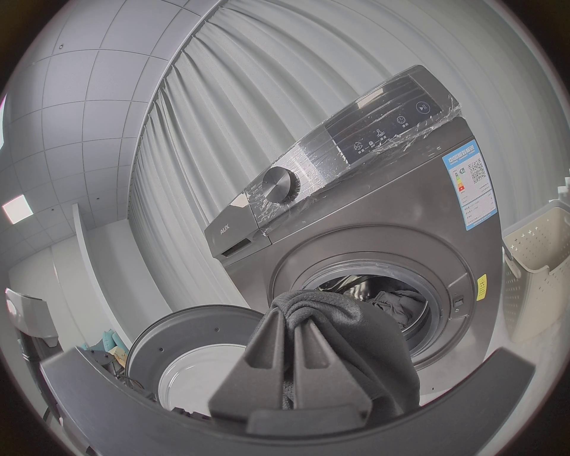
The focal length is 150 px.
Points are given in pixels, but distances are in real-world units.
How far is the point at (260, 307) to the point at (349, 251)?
Straight line: 0.30 m.

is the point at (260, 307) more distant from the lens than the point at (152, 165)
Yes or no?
No.

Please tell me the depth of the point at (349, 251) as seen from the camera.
Approximately 0.25 m.

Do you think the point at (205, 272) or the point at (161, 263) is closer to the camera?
The closer one is the point at (205, 272).

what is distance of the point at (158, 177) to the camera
Depth: 1.42 m.

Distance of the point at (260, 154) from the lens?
Estimated at 0.87 m.

